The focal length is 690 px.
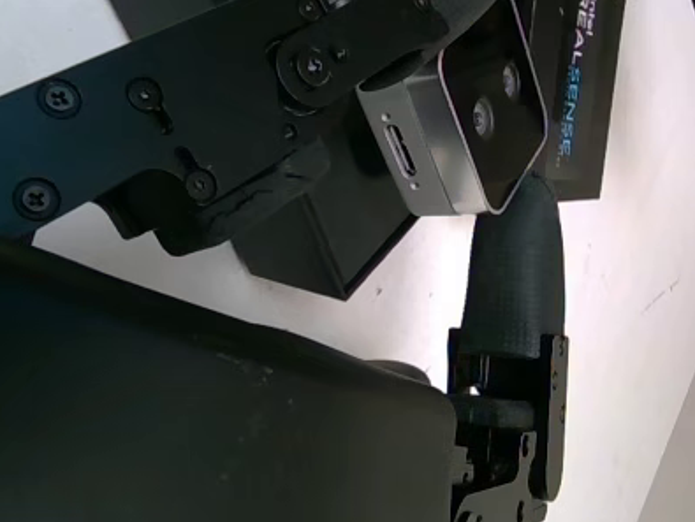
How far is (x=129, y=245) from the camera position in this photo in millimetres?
174

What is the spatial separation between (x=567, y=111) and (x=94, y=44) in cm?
19.4

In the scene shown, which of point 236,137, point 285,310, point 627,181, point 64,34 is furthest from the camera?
point 627,181

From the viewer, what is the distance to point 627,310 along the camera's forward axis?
48.9cm

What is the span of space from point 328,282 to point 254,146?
0.09 metres

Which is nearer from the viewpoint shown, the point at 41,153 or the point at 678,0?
the point at 41,153

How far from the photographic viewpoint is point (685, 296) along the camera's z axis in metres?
0.62

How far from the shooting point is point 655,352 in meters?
0.56

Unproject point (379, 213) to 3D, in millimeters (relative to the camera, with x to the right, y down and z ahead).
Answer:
(9, -13, 183)

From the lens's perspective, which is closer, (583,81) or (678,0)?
(583,81)

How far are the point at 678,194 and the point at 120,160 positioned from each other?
56.6 centimetres

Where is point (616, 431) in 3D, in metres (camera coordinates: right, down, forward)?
(0.206, 0.131, 0.523)

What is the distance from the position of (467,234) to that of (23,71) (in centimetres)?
18.4

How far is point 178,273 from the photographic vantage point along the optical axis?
7.31 inches

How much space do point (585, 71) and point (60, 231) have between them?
22.2 centimetres

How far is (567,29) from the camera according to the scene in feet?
0.87

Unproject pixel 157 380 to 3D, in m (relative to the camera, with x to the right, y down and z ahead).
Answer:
(-0.017, 0.011, 0.064)

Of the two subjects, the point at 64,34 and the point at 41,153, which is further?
the point at 64,34

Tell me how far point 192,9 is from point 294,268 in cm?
6.9

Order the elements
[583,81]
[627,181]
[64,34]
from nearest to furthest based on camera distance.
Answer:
[64,34] < [583,81] < [627,181]

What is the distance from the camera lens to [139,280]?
0.581 ft

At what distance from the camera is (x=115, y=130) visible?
0.244 feet

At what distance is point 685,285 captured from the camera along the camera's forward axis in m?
0.61
